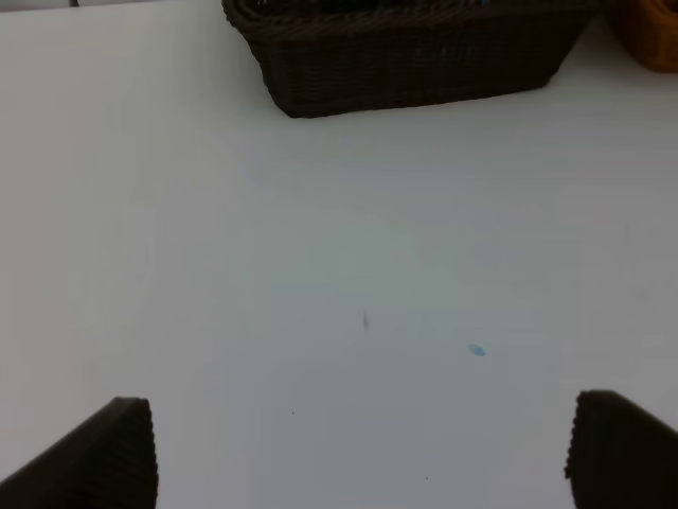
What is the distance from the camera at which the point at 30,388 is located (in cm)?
38.8

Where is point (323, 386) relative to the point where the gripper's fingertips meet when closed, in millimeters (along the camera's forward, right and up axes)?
(267, -16, -48)

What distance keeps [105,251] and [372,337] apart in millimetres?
200

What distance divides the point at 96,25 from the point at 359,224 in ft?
1.193

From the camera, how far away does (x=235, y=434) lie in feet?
1.219

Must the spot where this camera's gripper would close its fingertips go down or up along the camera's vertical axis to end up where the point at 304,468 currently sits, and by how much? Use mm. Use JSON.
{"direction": "down", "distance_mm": 86}

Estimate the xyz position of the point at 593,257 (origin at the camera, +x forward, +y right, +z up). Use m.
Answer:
(0.458, 0.176, 0.001)

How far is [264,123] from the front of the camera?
54.9cm

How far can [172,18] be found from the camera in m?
0.650

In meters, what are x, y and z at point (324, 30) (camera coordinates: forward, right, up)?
(0.462, -0.014, 0.163)

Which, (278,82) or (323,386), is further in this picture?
(278,82)

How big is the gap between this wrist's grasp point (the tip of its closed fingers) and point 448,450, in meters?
0.260

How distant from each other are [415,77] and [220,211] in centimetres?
19.3

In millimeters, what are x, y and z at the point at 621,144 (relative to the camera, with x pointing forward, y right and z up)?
(536, 229, 94)

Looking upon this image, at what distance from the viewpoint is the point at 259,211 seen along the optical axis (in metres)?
0.483

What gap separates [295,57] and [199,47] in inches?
6.84

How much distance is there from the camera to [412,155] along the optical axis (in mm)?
525

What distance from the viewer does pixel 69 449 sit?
98 mm

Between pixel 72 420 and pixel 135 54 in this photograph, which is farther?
pixel 135 54

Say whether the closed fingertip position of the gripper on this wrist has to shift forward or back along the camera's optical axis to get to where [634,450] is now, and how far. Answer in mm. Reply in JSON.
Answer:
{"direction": "back", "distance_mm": 25}

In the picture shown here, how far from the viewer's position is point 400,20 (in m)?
0.468

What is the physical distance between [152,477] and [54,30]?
0.625 m

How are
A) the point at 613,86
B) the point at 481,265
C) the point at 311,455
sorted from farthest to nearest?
1. the point at 613,86
2. the point at 481,265
3. the point at 311,455

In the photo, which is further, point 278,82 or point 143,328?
point 278,82

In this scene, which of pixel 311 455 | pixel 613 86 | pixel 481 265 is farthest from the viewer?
pixel 613 86

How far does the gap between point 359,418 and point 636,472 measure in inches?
11.34

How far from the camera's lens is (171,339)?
411 millimetres
